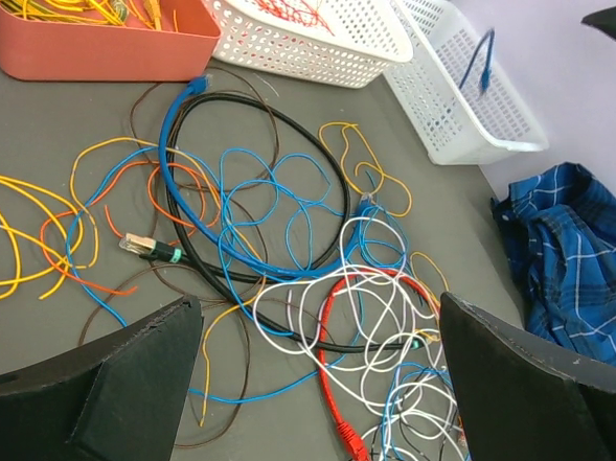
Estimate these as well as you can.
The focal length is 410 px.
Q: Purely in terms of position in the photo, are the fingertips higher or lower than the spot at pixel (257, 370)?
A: higher
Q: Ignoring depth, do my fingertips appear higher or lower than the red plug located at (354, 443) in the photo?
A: higher
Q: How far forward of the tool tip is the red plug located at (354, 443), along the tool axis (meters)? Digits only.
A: 0.011
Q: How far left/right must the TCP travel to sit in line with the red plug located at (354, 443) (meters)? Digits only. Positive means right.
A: +0.029
